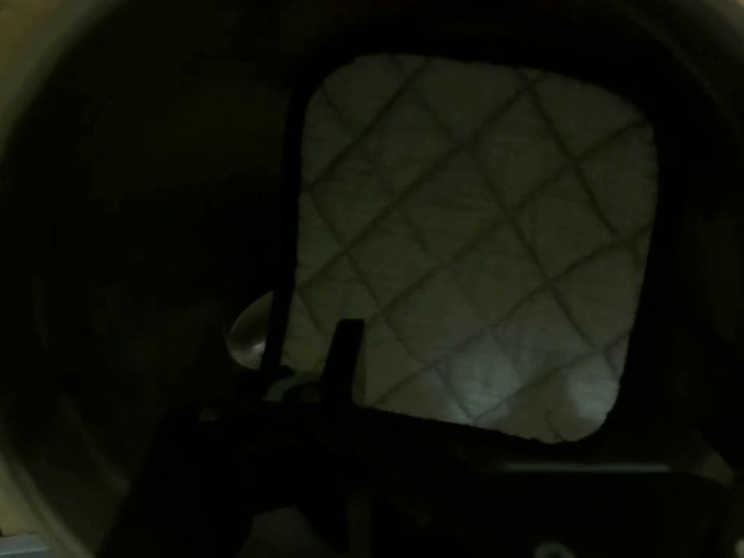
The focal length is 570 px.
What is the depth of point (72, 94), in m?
0.15
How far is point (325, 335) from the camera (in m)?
0.25
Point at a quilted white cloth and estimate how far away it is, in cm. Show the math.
Location: (477, 239)
Edges: (434, 419), (498, 65)
Span in the image = √((498 - 434)² + (419 - 65)²) = 360 px
True span ≈ 14.5 cm
Distance from the camera = focal length · true span / span in the image = 570 · 14.5 / 360 = 23.0 cm
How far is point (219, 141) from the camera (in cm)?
21.1
